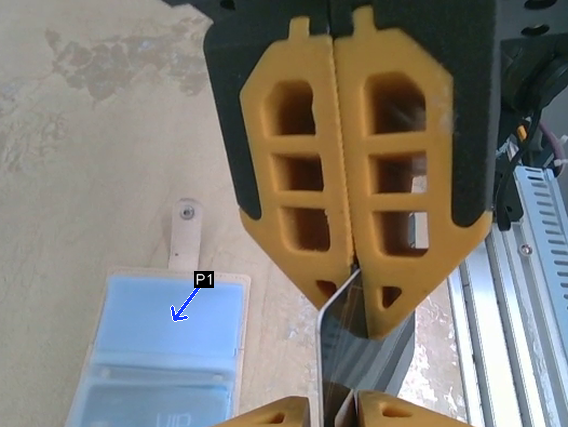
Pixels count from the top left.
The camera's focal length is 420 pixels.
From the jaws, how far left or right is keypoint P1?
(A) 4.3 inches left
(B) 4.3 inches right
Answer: (A)
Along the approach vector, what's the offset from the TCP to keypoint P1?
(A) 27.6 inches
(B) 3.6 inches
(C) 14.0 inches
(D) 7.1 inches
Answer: (D)
